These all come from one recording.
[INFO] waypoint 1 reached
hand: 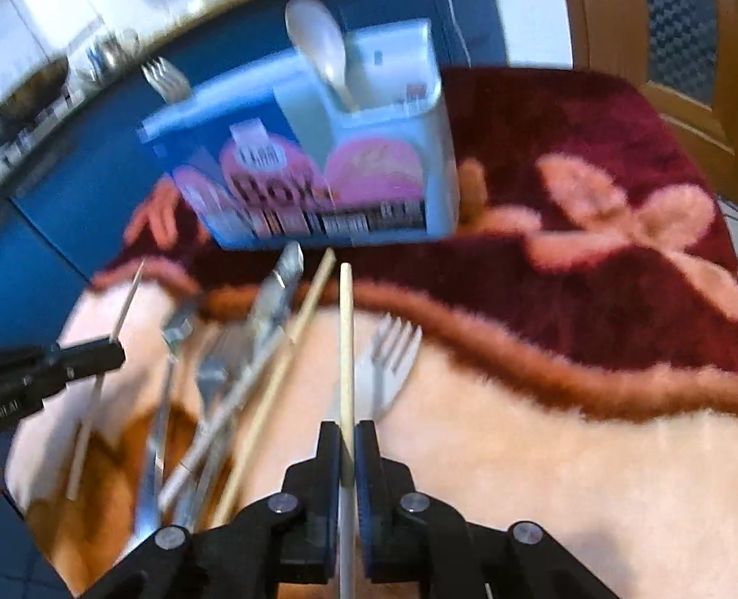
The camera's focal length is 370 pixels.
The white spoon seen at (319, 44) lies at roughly 18.0 cm from the camera.
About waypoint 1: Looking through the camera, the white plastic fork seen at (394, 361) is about 16.6 cm away.
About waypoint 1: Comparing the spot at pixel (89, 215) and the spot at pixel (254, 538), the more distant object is the spot at pixel (89, 215).
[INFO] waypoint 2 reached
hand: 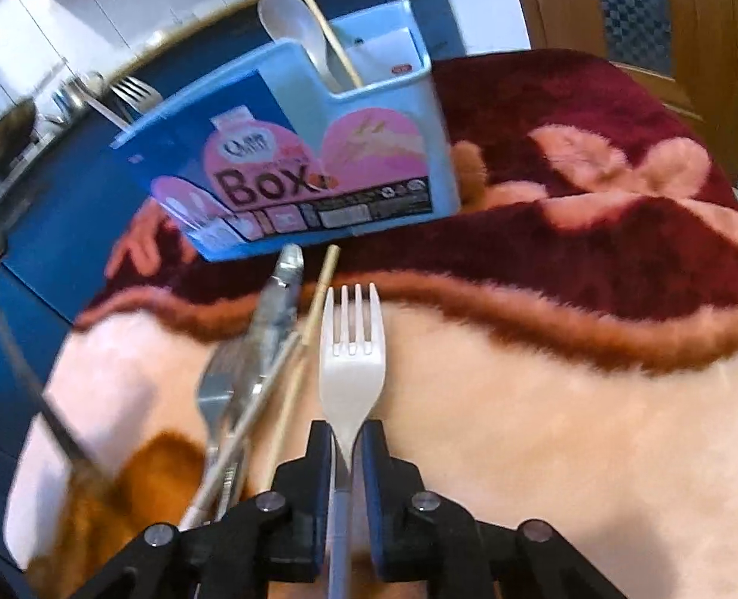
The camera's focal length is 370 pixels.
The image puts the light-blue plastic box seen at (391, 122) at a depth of 15.6 cm.
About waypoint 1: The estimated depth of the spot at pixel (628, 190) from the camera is 19.5 cm.
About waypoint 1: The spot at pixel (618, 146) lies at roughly 22.1 cm from the camera.
